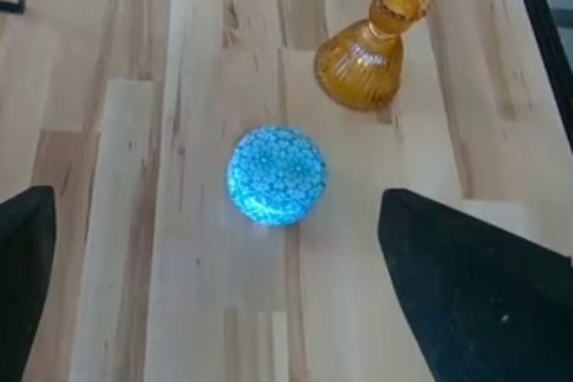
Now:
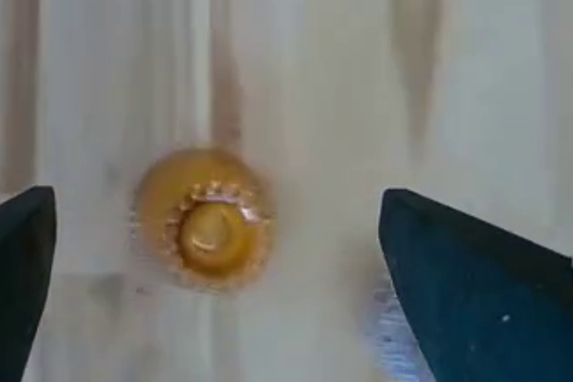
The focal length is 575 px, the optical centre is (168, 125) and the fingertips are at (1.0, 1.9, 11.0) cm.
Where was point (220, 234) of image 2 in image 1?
out of view
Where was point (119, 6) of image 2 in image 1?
[212, 333]
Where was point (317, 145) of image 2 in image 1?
out of view
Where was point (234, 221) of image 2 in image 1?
out of view
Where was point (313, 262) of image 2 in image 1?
out of view
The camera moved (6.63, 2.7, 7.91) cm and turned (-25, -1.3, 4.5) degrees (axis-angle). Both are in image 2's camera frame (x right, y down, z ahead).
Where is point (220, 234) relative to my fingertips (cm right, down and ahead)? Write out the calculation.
Match in image 1: out of view, so can't triangulate
Estimated depth: about 20.8 cm
Right of the camera = (x - centre x) * depth / focal length = (220 - 168) * 20.8 / 575 = 1.9 cm
Down from the camera = (y - centre y) * depth / focal length = (234 - 125) * 20.8 / 575 = 3.9 cm
From the fingertips = (right, down, depth) - fingertips = (1.9, 3.9, 20.8) - (1.0, 1.9, 11.0) = (0.9, 2.0, 9.8) cm
If I closed now, would that point be between the fingertips? no
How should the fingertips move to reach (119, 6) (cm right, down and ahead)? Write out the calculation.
Match in image 1: (212, 333)
Lens distortion: small
Without the rotation = (212, 333) rotated by (25, 1.3, -4.5) degrees = (228, 70)
Disparity in x = 228 - 119 = 109 px
Pixels from centre = 228 - 168 = 60 px
Depth = (focal length * move right - pixels from centre * move ahead) / disparity = (575 * 6.63 - 60 * 7.91) / 109 = (3812.25 - 474.6) / 109 = 3337.65 / 109 = 30.6 cm
Right of the camera = (x - centre x) * depth / focal length = (119 - 168) * 30.6 / 575 = -2.6 cm
Down from the camera = (y - centre y) * depth / focal length = (6 - 125) * 30.6 / 575 = -6.3 cm
From the fingertips = (right, down, depth) - fingertips = (-2.6, -6.3, 30.6) - (1.0, 1.9, 11.0) = (-3.6, -8.2, 19.6) cm
If I closed now, would that point be between the fingertips? no
